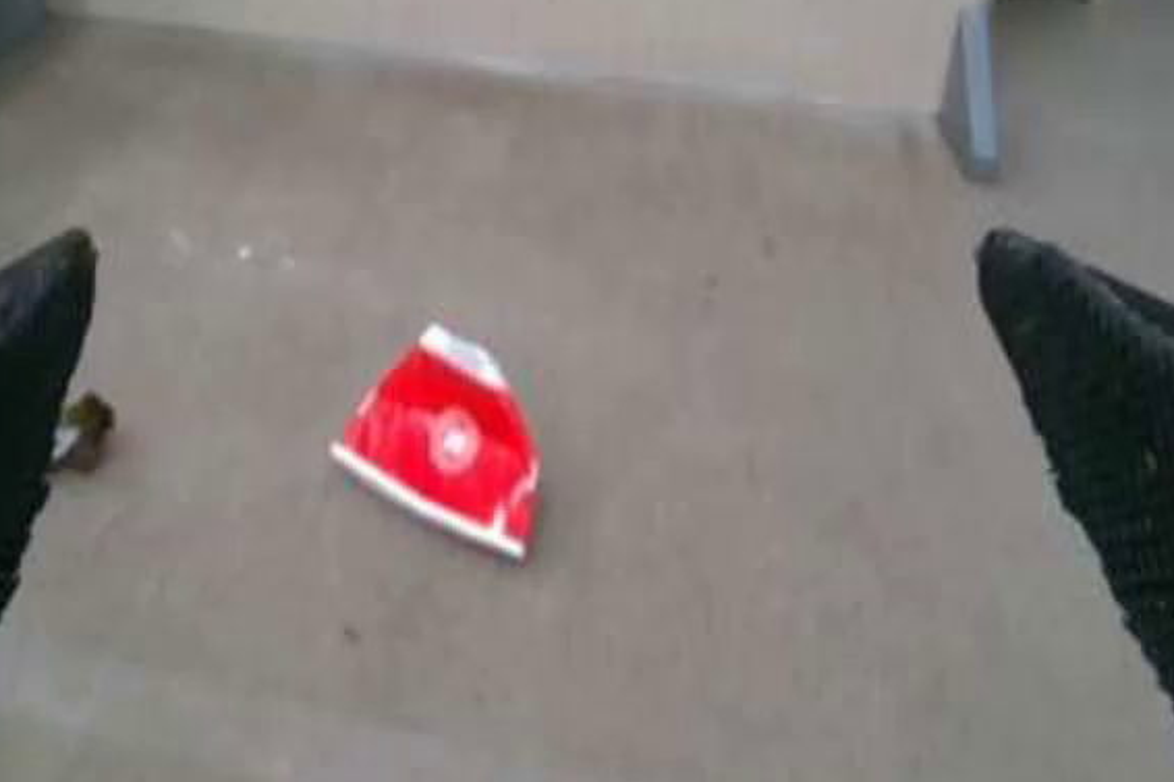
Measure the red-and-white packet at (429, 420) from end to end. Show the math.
Actual size ≈ 13.9 cm
Edges: (373, 389), (535, 480)
Size in the image = sqrt((535 - 373)^2 + (480 - 389)^2) = 186 px
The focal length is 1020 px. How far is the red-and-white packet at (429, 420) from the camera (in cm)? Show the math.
Distance from the camera = focal length * actual size / size in the image = 1020 * 13.9 / 186 = 76.2 cm
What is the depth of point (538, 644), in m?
0.637
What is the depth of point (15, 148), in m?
1.137
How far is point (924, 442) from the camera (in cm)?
78.6
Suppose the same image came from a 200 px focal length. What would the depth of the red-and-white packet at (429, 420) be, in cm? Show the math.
Distance from the camera = focal length * actual size / size in the image = 200 * 13.9 / 186 = 14.9 cm
